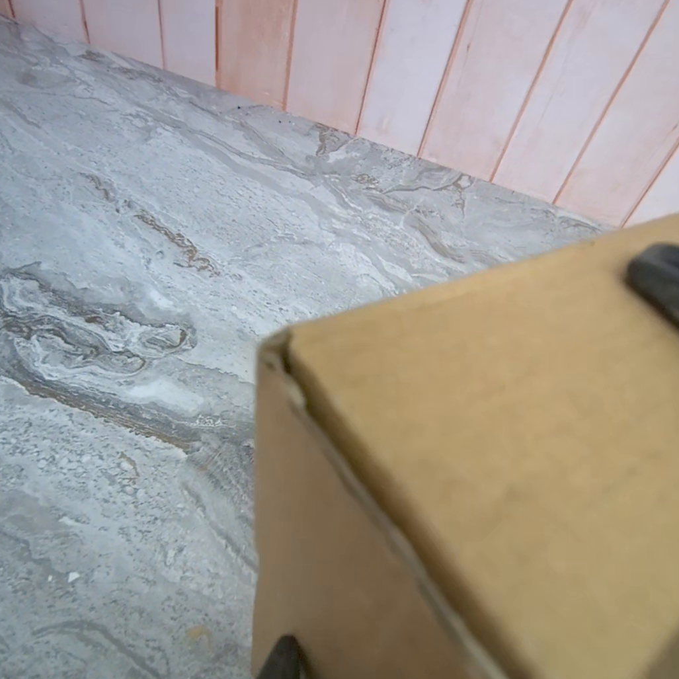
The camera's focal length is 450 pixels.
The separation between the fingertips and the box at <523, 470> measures 0.058 m.
